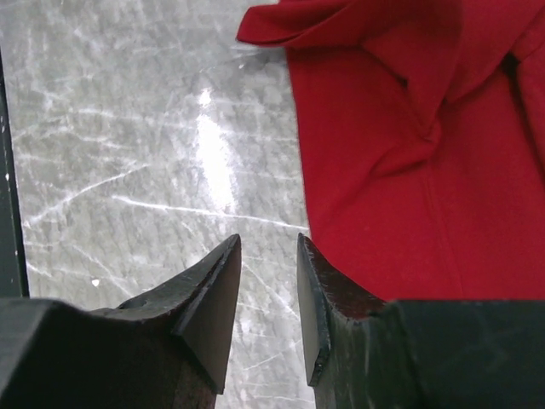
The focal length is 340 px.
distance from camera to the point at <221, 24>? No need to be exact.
About 0.32 meters.
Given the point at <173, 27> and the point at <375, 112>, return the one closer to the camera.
Going with the point at <375, 112>.
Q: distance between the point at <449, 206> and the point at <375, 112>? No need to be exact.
That's roughly 0.10 meters.
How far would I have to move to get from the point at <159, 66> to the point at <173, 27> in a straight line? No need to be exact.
Estimated: 0.04 meters.
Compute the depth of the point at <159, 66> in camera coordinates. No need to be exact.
Somewhere near 0.33 meters.
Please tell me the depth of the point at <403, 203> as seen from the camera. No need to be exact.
It's about 0.27 meters away.
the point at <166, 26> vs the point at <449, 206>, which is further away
The point at <166, 26>, I'd say.
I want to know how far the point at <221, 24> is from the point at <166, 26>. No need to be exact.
They're about 0.06 meters apart.
